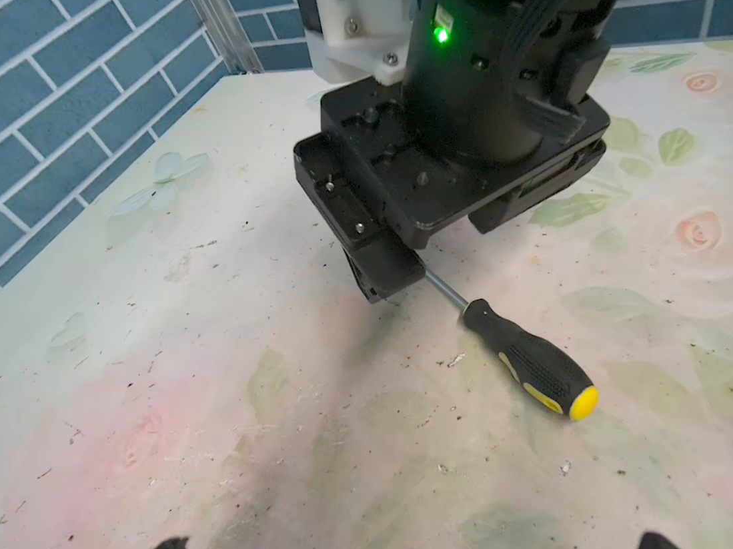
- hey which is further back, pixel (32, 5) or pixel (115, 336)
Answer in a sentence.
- In this photo, of pixel (32, 5) and pixel (115, 336), the more distant one is pixel (32, 5).
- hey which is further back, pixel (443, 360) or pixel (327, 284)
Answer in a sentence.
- In this photo, of pixel (443, 360) and pixel (327, 284), the more distant one is pixel (327, 284).
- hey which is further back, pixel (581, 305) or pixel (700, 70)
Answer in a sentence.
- In this photo, of pixel (581, 305) and pixel (700, 70), the more distant one is pixel (700, 70).
